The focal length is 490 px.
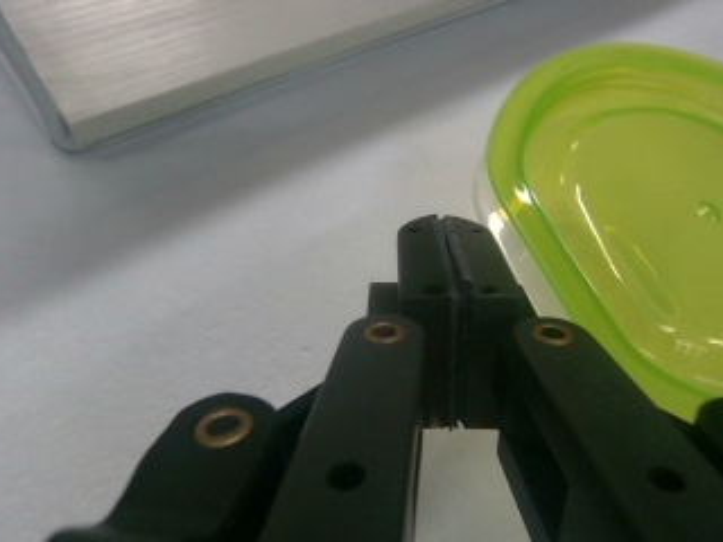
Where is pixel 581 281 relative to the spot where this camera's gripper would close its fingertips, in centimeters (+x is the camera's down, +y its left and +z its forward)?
(0.1, -5.0, 4.1)

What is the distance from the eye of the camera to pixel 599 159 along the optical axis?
0.590 feet

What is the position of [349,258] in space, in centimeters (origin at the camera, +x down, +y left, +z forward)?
(-0.4, 0.4, 15.7)

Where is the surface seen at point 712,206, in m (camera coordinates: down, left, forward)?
(-0.025, -0.134, 0.175)

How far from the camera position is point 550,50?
8.76 inches

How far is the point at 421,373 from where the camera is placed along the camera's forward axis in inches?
2.76

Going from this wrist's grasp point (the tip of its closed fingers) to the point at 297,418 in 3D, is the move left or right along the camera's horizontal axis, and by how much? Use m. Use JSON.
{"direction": "left", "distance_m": 0.029}

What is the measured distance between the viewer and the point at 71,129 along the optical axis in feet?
0.501

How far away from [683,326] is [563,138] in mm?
81

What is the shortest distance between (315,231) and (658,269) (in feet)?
0.387

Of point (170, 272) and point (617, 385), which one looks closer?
point (617, 385)

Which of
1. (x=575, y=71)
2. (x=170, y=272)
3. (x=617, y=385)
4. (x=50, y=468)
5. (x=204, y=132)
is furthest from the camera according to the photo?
(x=575, y=71)

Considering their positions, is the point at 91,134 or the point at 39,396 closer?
the point at 39,396

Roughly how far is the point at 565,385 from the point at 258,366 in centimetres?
9.3

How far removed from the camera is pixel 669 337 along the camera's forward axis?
14.8 centimetres

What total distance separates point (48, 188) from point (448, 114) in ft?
0.456

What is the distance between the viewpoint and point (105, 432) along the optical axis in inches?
4.95

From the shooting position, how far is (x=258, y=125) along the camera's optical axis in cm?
17.7

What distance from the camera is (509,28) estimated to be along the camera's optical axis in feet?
0.740

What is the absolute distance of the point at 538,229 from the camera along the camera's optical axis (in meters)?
0.160

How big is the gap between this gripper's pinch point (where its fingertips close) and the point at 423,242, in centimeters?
1.1

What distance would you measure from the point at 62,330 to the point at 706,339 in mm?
192

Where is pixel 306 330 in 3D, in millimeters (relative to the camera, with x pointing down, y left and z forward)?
(17, 16, 144)

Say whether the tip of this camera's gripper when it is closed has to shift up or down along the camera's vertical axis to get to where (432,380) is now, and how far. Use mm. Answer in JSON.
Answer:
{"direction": "down", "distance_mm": 17}

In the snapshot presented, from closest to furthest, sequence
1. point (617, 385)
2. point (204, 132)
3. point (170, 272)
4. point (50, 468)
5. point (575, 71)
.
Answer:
point (617, 385) < point (50, 468) < point (170, 272) < point (204, 132) < point (575, 71)

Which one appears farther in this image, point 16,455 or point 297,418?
point 16,455

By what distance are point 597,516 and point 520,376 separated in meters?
0.024
